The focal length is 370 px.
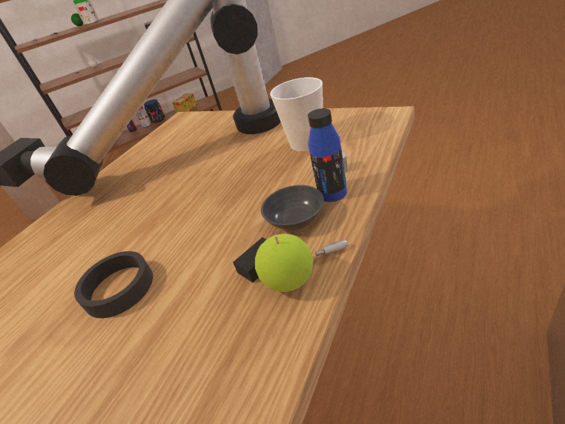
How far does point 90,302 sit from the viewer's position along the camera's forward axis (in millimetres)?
449

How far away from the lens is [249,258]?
1.490 feet

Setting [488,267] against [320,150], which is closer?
[320,150]

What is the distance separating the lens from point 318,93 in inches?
24.05

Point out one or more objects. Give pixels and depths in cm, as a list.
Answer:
- bowl [293,207]: 54.2 cm
- bottle [326,156]: 49.1 cm
- plug [332,247]: 45.1 cm

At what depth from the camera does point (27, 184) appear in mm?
1821

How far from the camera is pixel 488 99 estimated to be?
77.72 inches

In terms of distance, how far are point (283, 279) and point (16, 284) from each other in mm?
428

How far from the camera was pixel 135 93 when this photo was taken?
2.096 ft

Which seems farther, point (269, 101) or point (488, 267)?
point (488, 267)

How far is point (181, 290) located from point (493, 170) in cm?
146.2

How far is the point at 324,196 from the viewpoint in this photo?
53.6 centimetres

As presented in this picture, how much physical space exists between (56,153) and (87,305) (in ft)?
1.048

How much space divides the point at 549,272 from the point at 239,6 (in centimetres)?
111.2

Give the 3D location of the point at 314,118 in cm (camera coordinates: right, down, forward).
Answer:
(4.1, -11.7, 46.8)

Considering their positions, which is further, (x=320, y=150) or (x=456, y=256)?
(x=456, y=256)

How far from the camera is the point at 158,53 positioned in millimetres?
626

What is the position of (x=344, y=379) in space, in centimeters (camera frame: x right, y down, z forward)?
(16.5, 44.4, 97.9)
